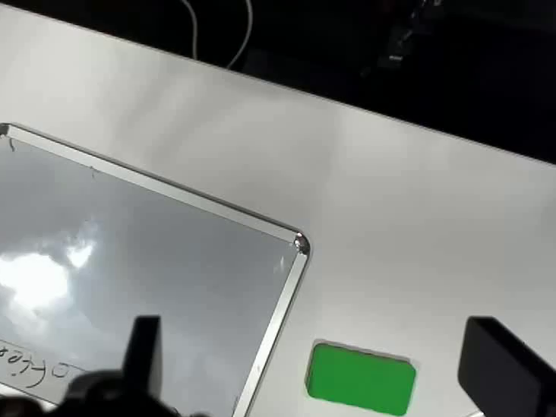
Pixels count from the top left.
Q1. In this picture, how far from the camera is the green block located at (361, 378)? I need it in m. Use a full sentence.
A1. In this image, the depth of the green block located at (361, 378) is roughly 0.572 meters.

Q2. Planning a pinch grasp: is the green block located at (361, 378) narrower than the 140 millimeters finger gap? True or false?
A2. true

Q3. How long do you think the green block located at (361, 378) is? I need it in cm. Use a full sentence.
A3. The longest measurement of the green block located at (361, 378) is around 10.7 centimeters.

